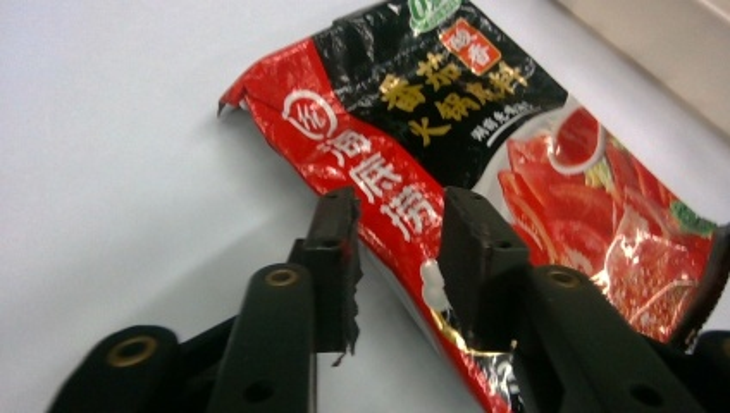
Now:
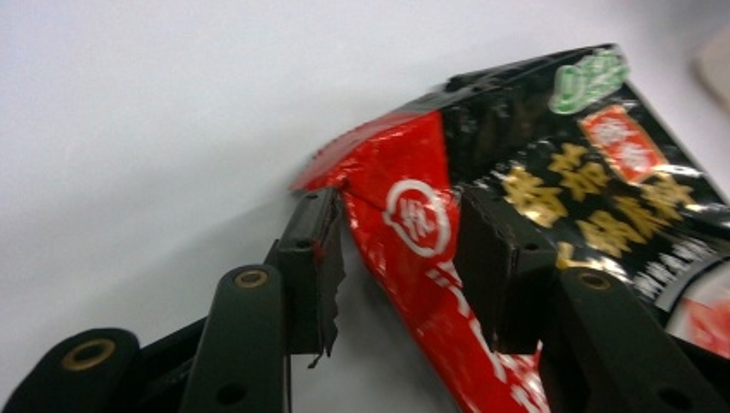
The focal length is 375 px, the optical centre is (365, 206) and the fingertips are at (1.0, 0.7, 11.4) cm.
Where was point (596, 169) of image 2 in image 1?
[452, 69]
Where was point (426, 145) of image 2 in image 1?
[307, 63]
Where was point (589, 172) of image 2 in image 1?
[447, 72]
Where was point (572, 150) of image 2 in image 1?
[432, 58]
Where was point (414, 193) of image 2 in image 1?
[305, 100]
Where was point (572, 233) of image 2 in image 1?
[430, 111]
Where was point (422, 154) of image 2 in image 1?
[306, 70]
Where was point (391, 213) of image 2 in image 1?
[287, 113]
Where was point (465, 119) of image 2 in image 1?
[336, 42]
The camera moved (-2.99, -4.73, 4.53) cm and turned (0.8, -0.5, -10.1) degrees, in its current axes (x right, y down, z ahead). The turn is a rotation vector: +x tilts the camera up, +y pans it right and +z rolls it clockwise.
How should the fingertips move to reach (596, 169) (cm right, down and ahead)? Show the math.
Same point in image 1: (452, 69)
Lens distortion: small
Corrected for the turn = (452, 69) rotated by (-0.8, 0.5, 10.1) degrees = (477, 92)
Shift in x = 477 - 596 = -119 px
Pixels from centre = 477 - 365 = 112 px
Depth = (focal length · move right - pixels from centre · move ahead) / shift = (375 · (-2.99) - 112 · 4.53) / (-119) = (-1121.25 - 507.36) / (-119) = -1628.61 / (-119) = 13.7 cm
Right of the camera = (x - centre x) · depth / focal length = (596 - 365) · 13.7 / 375 = 8.4 cm
Down from the camera = (y - centre y) · depth / focal length = (169 - 206) · 13.7 / 375 = -1.4 cm
From the fingertips = (right, down, depth) - fingertips = (8.4, -1.4, 13.7) - (1.0, 0.7, 11.4) = (7.4, -2.1, 2.3) cm
Between the fingers? no
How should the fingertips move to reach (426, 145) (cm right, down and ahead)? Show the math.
Same point in image 1: (307, 63)
Lens distortion: small
Corrected for the turn = (307, 63) rotated by (-0.8, 0.5, 10.1) degrees = (336, 61)
Shift in x = 336 - 426 = -90 px
Pixels from centre = 336 - 365 = -29 px
Depth = (focal length · move right - pixels from centre · move ahead) / shift = (375 · (-2.99) - (-29) · 4.53) / (-90) = (-1121.25 - (-131.37)) / (-90) = -989.88 / (-90) = 11.0 cm
Right of the camera = (x - centre x) · depth / focal length = (426 - 365) · 11.0 / 375 = 1.8 cm
Down from the camera = (y - centre y) · depth / focal length = (145 - 206) · 11.0 / 375 = -1.8 cm
From the fingertips = (right, down, depth) - fingertips = (1.8, -1.8, 11.0) - (1.0, 0.7, 11.4) = (0.8, -2.5, -0.4) cm
Between the fingers? no
